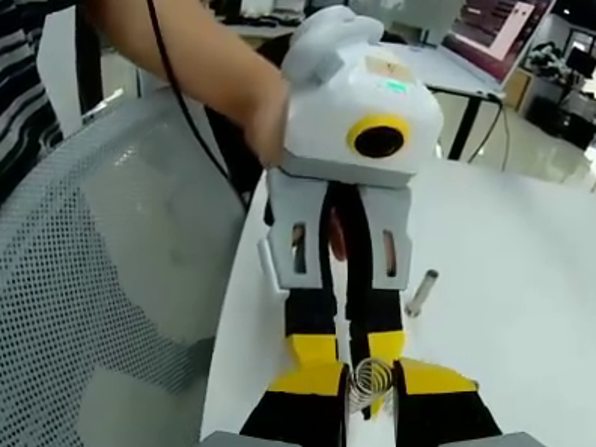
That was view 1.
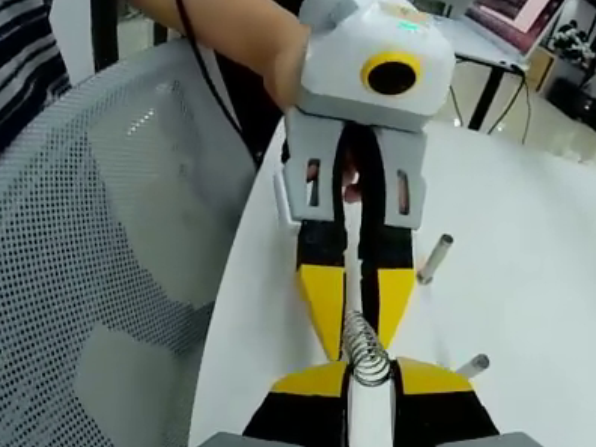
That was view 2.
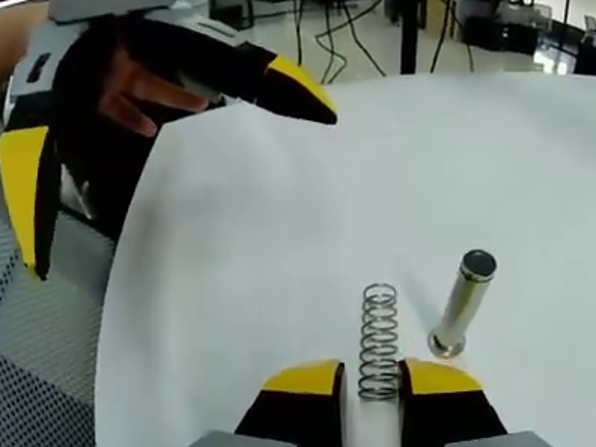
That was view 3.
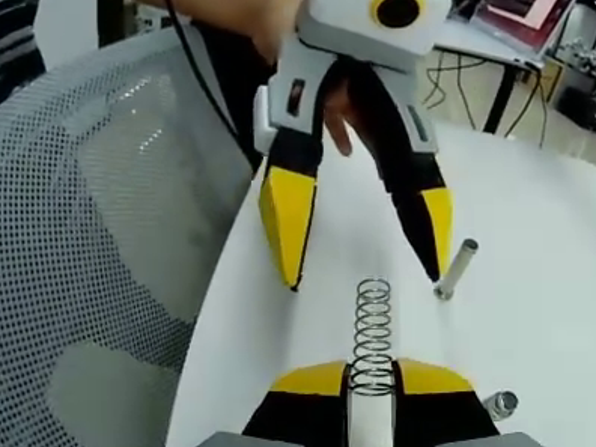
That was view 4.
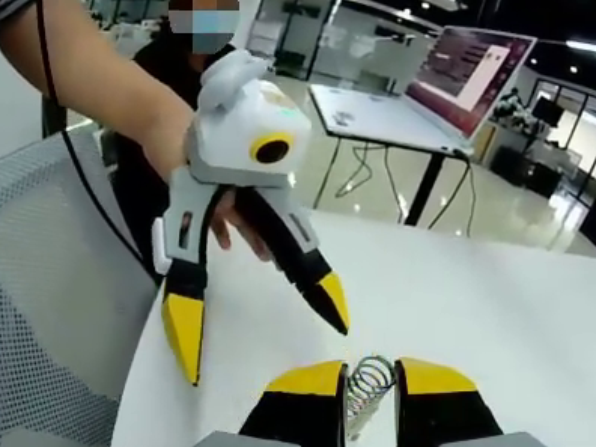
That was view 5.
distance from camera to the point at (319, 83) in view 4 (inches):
6
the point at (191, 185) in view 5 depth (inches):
8
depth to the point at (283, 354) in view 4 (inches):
8
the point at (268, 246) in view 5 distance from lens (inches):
10
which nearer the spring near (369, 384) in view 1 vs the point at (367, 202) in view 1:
spring near (369, 384) in view 1
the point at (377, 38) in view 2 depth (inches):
4
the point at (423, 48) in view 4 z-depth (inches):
6
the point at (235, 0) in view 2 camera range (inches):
8
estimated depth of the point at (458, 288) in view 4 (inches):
9
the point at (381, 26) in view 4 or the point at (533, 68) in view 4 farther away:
point at (533, 68) in view 4
